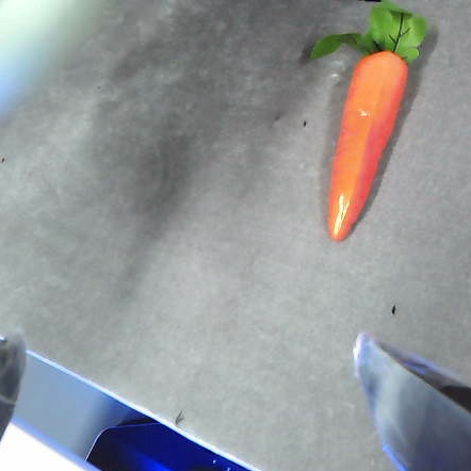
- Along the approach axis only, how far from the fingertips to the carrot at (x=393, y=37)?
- 272 mm.
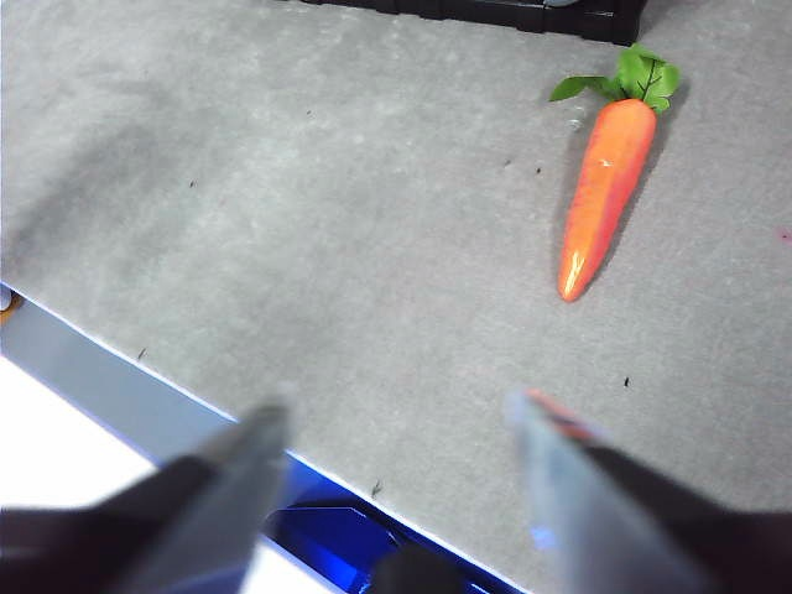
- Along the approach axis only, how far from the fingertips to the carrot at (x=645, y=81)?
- 286 mm.
